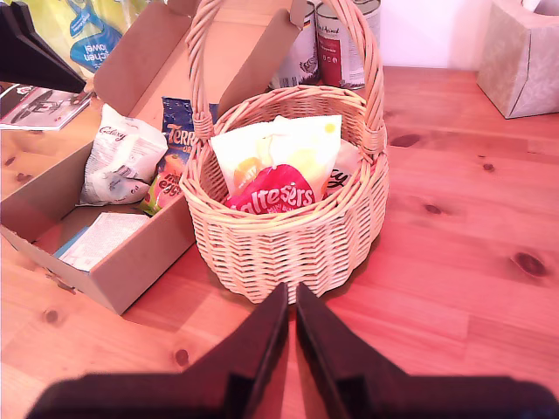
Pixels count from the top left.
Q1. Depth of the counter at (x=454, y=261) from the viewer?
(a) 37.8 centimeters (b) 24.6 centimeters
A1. a

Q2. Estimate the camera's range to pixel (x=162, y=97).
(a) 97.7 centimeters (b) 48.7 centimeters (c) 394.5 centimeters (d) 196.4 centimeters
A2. b

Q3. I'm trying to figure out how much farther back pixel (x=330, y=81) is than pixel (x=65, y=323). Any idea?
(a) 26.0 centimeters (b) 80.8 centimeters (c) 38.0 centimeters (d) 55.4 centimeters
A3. a

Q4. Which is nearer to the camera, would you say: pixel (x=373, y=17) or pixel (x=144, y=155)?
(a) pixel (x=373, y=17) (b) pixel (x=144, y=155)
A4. b

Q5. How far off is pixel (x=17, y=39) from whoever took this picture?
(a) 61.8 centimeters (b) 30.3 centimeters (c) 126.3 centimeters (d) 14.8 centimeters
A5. b

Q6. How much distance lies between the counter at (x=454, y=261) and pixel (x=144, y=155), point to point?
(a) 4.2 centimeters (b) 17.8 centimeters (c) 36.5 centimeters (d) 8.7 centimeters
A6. c

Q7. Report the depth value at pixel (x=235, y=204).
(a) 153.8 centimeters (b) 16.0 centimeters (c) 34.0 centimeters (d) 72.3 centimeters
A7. c

